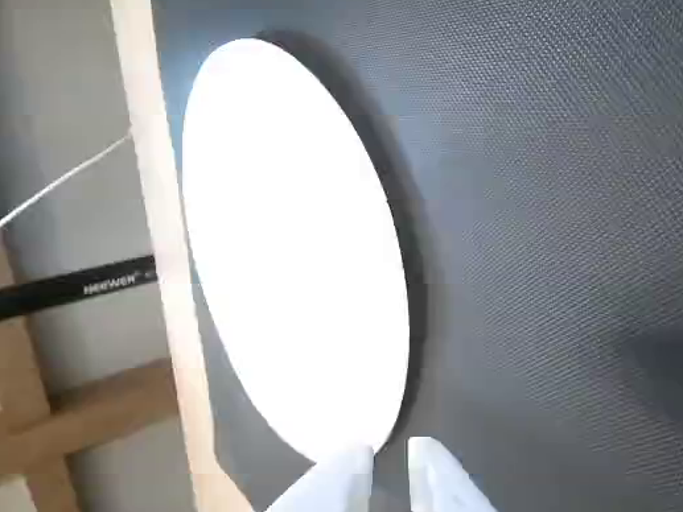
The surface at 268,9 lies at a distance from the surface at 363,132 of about 2.1 inches.
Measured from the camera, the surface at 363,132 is 5.1 inches away.
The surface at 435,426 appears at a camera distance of 5.6 inches.
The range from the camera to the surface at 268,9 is 5.7 inches.
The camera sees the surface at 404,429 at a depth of 6.0 inches.
